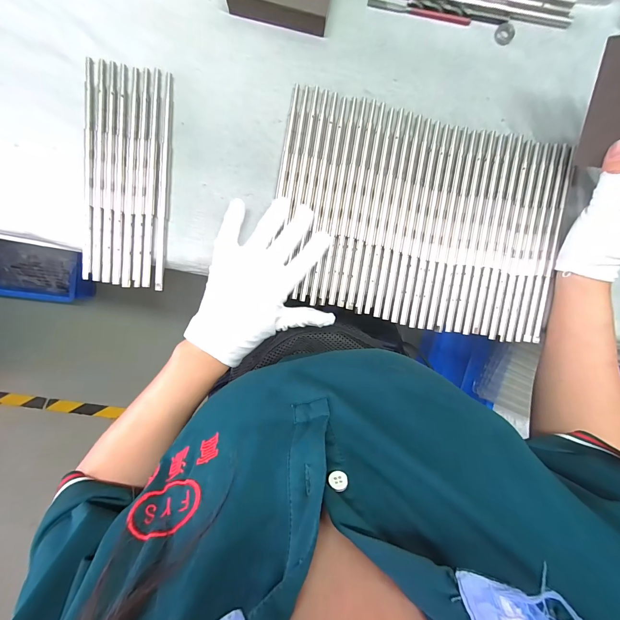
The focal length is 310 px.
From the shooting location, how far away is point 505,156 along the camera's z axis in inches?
12.78

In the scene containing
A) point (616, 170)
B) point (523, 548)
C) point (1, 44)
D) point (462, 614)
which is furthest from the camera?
point (1, 44)

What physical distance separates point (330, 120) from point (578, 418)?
1.260 ft

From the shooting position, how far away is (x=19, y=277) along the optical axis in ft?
2.907

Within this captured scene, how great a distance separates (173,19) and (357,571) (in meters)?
0.465

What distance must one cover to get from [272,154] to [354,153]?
0.085 metres

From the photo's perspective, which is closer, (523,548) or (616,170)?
(523,548)

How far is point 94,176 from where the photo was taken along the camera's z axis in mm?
301

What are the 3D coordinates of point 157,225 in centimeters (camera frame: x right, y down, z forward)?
(-15.4, -8.5, 31.1)

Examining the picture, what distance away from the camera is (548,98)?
0.327 m

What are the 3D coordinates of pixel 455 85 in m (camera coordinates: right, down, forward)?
(0.153, -0.236, 0.323)

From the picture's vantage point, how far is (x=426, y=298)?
0.326 meters

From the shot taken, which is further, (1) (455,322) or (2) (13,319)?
(2) (13,319)

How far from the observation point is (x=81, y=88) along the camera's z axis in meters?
0.297

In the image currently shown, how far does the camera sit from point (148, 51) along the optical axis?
0.301m

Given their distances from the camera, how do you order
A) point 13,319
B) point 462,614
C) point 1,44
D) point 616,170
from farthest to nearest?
point 13,319 > point 1,44 > point 616,170 > point 462,614

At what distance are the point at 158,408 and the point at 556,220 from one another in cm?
44.4

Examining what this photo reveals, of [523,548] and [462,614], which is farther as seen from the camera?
[523,548]

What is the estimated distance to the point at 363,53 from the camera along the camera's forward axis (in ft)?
1.042

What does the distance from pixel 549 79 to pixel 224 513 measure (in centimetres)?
49.2

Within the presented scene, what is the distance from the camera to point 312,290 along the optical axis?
321 millimetres

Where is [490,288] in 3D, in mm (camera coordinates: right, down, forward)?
(194, -23, 329)

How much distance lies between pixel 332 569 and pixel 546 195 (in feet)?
1.271
